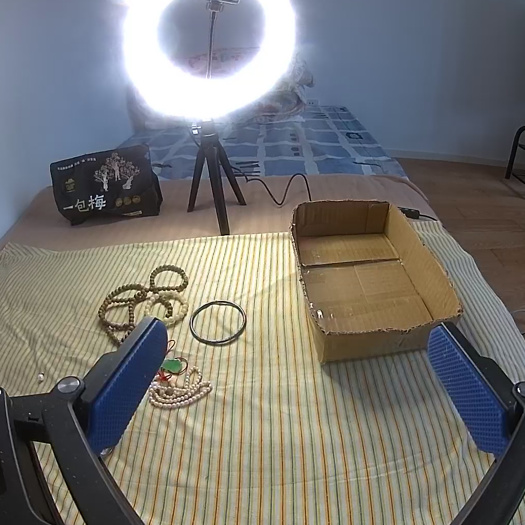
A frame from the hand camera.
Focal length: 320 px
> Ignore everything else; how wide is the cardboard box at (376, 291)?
Around 7.4 inches across.
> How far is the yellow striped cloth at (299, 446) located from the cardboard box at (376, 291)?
Around 9.3 inches.
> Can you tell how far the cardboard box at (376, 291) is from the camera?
It's about 16.5 inches away.
